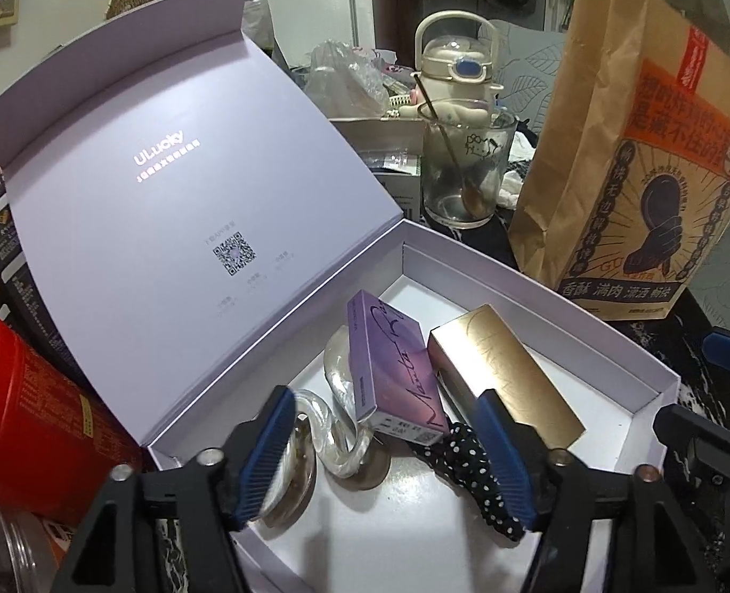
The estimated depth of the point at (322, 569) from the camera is 5.3 inches.
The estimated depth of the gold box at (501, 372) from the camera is 6.4 inches.
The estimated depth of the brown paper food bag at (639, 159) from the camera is 4.6 inches.
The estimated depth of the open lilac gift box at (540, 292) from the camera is 7.1 inches.
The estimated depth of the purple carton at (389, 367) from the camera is 6.3 inches.
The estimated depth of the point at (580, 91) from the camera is 5.0 inches.
